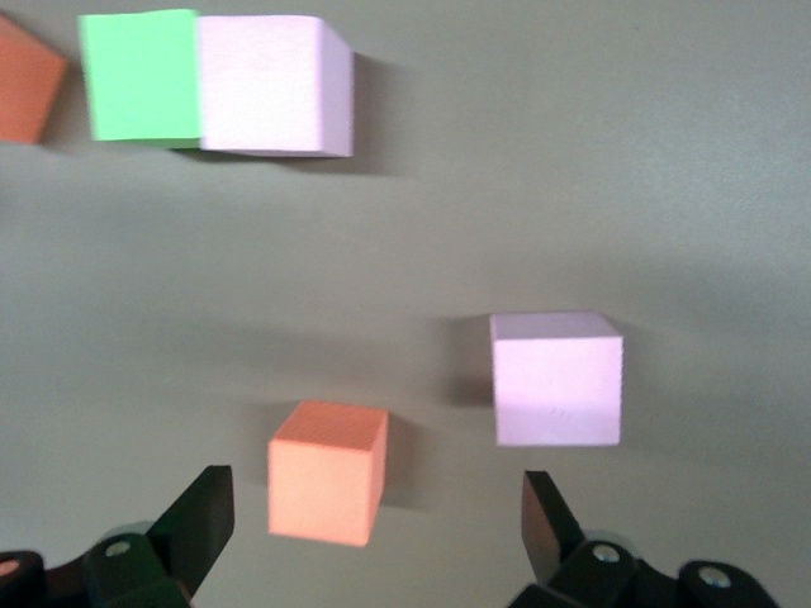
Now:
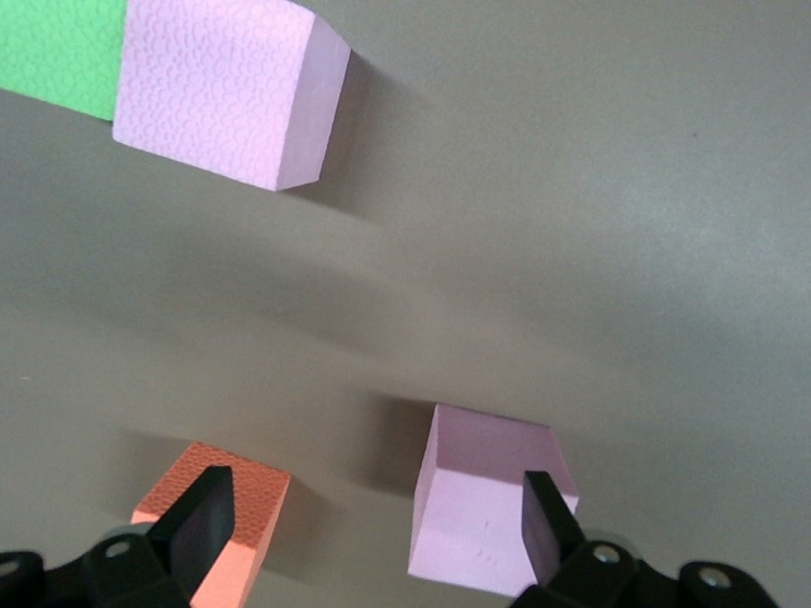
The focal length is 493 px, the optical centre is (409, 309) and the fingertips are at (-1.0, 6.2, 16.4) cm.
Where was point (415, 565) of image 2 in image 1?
[502, 435]
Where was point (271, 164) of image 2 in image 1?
[313, 131]
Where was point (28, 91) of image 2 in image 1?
[138, 135]
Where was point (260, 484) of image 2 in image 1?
[364, 417]
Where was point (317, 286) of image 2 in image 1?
[372, 241]
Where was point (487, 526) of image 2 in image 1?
[553, 384]
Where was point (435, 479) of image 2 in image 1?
[499, 350]
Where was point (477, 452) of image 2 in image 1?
[530, 330]
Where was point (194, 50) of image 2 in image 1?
[244, 68]
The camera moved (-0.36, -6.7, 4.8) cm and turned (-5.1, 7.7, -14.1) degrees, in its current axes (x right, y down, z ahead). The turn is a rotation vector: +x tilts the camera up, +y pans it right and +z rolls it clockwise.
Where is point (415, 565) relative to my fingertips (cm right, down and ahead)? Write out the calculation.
In image 1: (502, 435)
Lens distortion: small
Without the rotation = (502, 435) rotated by (5.1, -7.7, 14.1) degrees = (407, 398)
Disparity in y = 398 - 565 = -167 px
Pixels from centre = 398 - 309 = 89 px
Depth = (focal length · move down - pixels from centre · move ahead) / disparity = (493 · (-6.7) - 89 · 4.8) / (-167) = (-3303.1 - 427.2) / (-167) = -3730.3 / (-167) = 22.3 cm
Right of the camera = (x - centre x) · depth / focal length = (415 - 409) · 22.3 / 493 = 0.3 cm
Down from the camera = (y - centre y) · depth / focal length = (565 - 309) · 22.3 / 493 = 11.6 cm
From the fingertips = (right, down, depth) - fingertips = (0.3, 11.6, 22.3) - (-1.0, 6.2, 16.4) = (1.3, 5.4, 5.9) cm
Would the fingertips close on that exact spot? no
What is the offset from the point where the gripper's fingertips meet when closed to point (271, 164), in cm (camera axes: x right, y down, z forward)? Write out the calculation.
In image 1: (313, 131)
Lens distortion: small
Without the rotation = (313, 131) rotated by (5.1, -7.7, 14.1) degrees = (293, 45)
Disparity in y = 45 - 164 = -119 px
Pixels from centre = 45 - 309 = -264 px
Depth = (focal length · move down - pixels from centre · move ahead) / disparity = (493 · (-6.7) - (-264) · 4.8) / (-119) = (-3303.1 - (-1267.2)) / (-119) = -2035.9 / (-119) = 17.1 cm
Right of the camera = (x - centre x) · depth / focal length = (271 - 409) · 17.1 / 493 = -4.8 cm
Down from the camera = (y - centre y) · depth / focal length = (164 - 309) · 17.1 / 493 = -5.0 cm
From the fingertips = (right, down, depth) - fingertips = (-4.8, -5.0, 17.1) - (-1.0, 6.2, 16.4) = (-3.8, -11.2, 0.7) cm
Would the fingertips close on that exact spot? no
